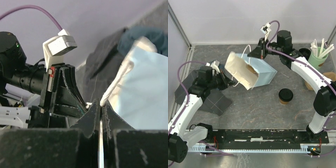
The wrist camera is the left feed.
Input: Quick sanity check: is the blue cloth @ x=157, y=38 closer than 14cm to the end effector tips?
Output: no
